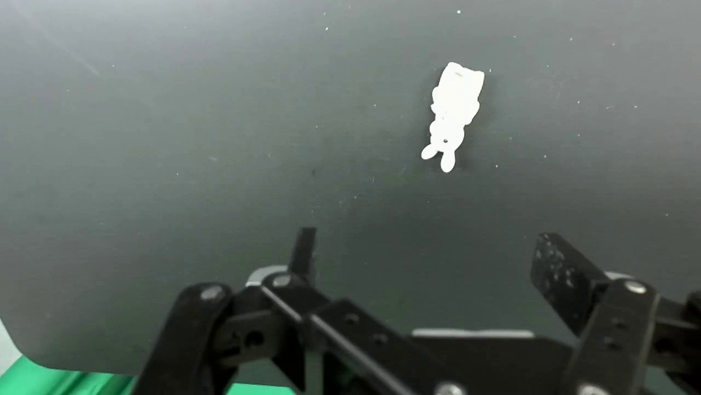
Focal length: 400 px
(1) Work out how far the spot at pixel (245, 57) is from the camera's viewpoint. In centimeters, please. Use a full sentence.
Solution: The image puts the spot at pixel (245, 57) at a depth of 40.7 cm.
(2) The spot at pixel (548, 292) and the spot at pixel (546, 368): which one is nearer to the camera? Use a full sentence.
Solution: Out of the spot at pixel (548, 292) and the spot at pixel (546, 368), closest to the camera is the spot at pixel (546, 368).
(3) What's the z-distance of the spot at pixel (114, 92) from the camera? In centimeters, please. Use a full sentence.
Solution: The estimated depth of the spot at pixel (114, 92) from the camera is 44.4 cm.
